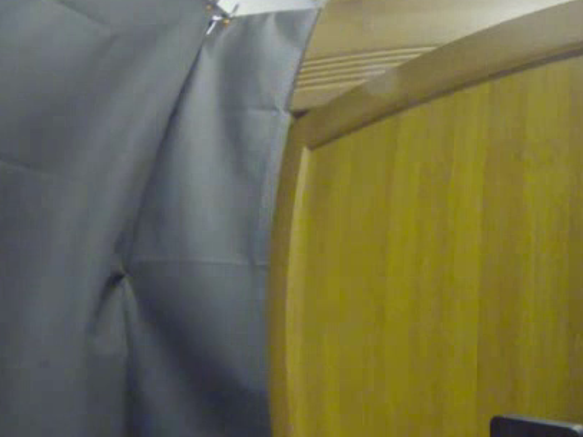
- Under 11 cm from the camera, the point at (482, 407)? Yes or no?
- no
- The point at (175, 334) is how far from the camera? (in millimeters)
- Roughly 1034 mm from the viewpoint.
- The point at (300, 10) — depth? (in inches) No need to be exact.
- Maybe 55 in.
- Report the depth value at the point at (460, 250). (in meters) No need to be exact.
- 0.17 m from the camera.
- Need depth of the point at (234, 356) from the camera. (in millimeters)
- Roughly 1008 mm.
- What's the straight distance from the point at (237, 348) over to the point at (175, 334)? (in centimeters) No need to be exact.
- Roughly 16 cm in a straight line.
